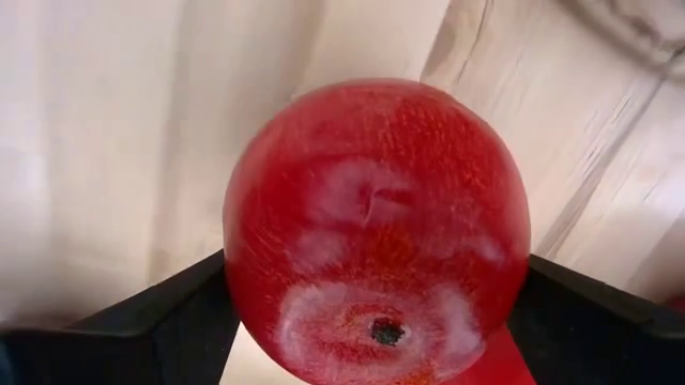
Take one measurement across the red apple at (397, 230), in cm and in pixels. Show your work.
Real size ≈ 6.9 cm
Edges: (225, 233), (529, 229)
Apparent size = sqrt((529 - 225)^2 + (233 - 229)^2) = 304 px
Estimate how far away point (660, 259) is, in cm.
17.2
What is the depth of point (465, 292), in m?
0.070
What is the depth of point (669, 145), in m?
0.149
